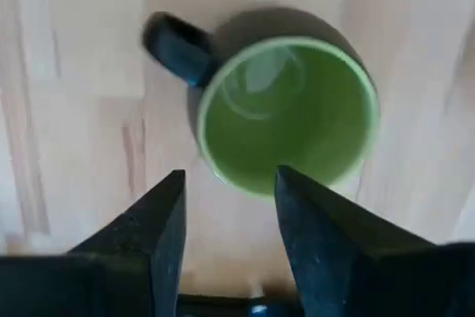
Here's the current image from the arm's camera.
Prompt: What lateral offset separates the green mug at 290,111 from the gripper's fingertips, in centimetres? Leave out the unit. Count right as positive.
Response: 5.9

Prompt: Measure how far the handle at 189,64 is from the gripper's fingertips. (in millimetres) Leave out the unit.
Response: 82

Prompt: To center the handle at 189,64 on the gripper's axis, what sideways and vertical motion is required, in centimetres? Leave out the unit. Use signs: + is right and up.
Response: (-1.5, 2.8)

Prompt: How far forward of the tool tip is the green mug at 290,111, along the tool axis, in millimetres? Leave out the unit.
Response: 143

